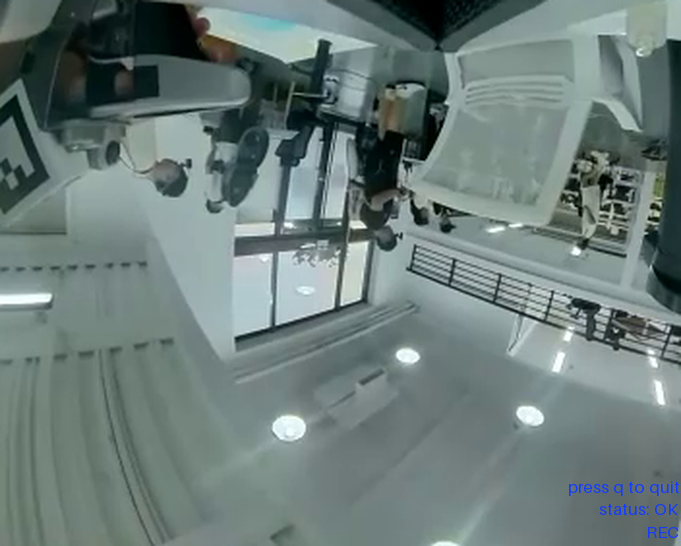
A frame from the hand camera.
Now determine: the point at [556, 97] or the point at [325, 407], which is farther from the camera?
the point at [325, 407]
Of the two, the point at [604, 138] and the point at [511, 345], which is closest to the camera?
the point at [604, 138]
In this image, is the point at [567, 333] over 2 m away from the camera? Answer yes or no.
yes
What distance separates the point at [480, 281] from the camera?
6.02 m
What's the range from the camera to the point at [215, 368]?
2.19 m
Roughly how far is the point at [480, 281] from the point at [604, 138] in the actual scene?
4.20 m
